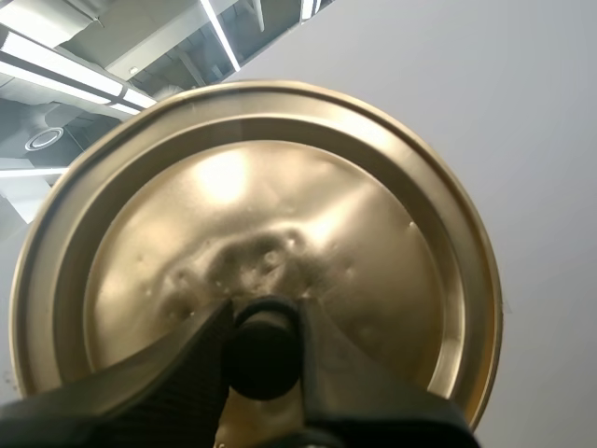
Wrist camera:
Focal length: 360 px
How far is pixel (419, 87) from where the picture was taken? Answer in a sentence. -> Pixel (419, 87) lies at roughly 38 centimetres from the camera.
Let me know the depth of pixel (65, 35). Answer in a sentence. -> Along the camera's viewing axis, pixel (65, 35) is 207 centimetres out.
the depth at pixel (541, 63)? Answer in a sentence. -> Pixel (541, 63) appears at a camera distance of 36 centimetres.
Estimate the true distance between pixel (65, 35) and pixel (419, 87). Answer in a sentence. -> A straight line from pixel (65, 35) to pixel (419, 87) would be 245 centimetres long.
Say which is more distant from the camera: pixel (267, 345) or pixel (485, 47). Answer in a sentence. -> Between pixel (267, 345) and pixel (485, 47), the object deeper in the scene is pixel (485, 47).
